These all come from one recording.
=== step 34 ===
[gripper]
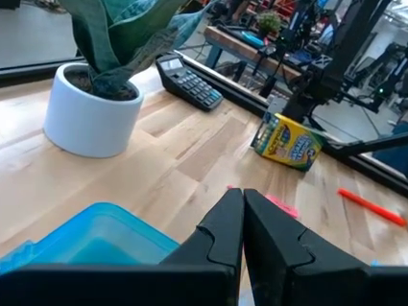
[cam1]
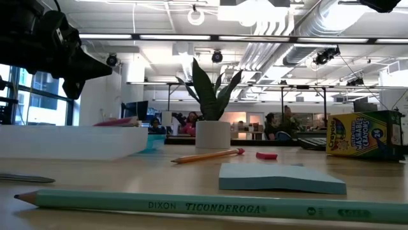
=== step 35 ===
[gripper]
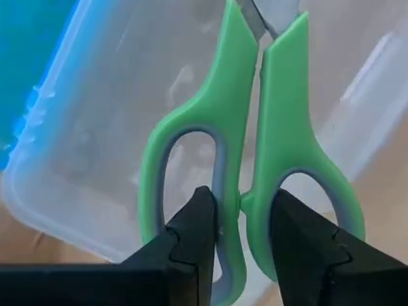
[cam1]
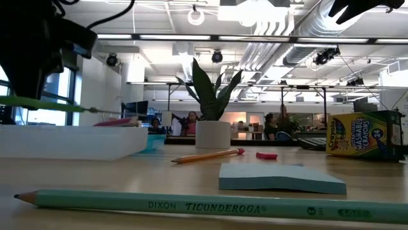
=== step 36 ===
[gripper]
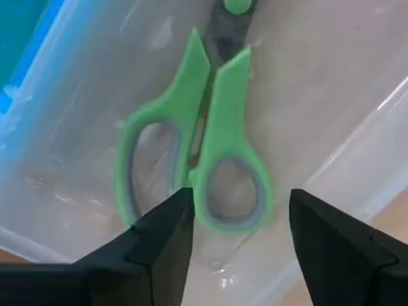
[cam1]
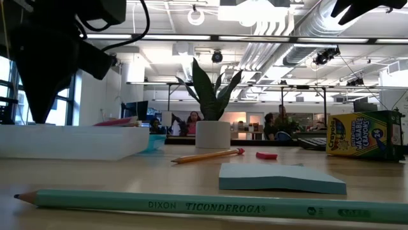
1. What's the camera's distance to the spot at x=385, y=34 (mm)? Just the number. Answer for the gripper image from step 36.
131
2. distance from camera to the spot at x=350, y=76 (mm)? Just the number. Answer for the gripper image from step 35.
159
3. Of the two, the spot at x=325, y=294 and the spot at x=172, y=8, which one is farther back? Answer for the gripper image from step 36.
spot at x=172, y=8
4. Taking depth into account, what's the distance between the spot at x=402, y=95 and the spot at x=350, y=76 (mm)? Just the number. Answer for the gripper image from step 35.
31
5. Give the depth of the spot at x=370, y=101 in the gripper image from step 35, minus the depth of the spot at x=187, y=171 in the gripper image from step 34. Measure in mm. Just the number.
-263
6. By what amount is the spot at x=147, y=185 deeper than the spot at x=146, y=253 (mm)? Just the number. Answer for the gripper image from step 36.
99
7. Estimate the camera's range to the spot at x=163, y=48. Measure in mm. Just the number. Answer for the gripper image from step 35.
161
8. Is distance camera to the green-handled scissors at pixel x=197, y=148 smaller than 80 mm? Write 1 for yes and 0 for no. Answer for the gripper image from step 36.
0
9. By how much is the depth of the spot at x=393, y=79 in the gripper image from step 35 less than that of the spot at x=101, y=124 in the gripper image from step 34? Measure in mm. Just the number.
185
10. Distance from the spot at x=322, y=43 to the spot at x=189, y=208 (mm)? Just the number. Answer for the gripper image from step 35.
118
